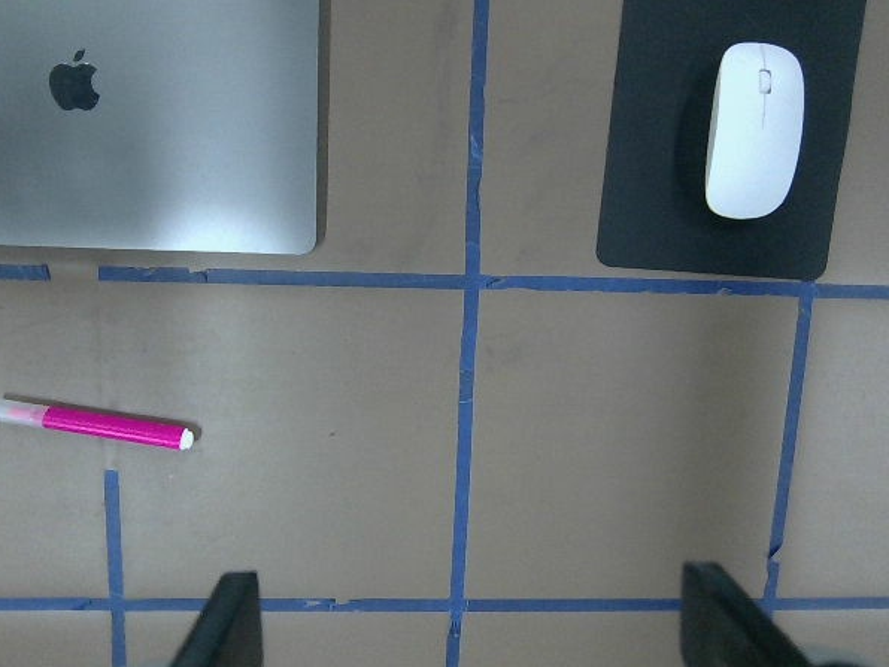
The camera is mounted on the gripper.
Camera frame question: should the TCP go up or down to point at the notebook at (x=129, y=123)?
Options: down | up
up
Looking down from my wrist, is the pen at (x=91, y=421) off to my left?
Options: Yes | No
Yes
right shift needed to reach the mouse at (x=751, y=129)?
Options: Yes | No
Yes
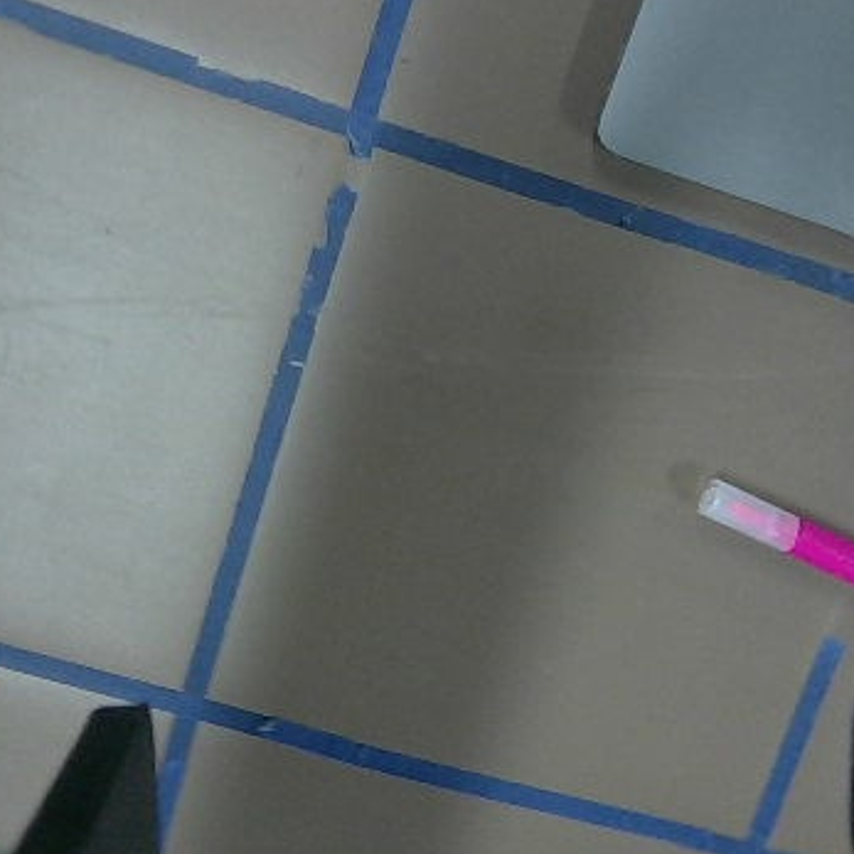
Looking down from my wrist, is the pen at (x=852, y=559) off to my left?
Options: No | Yes
No
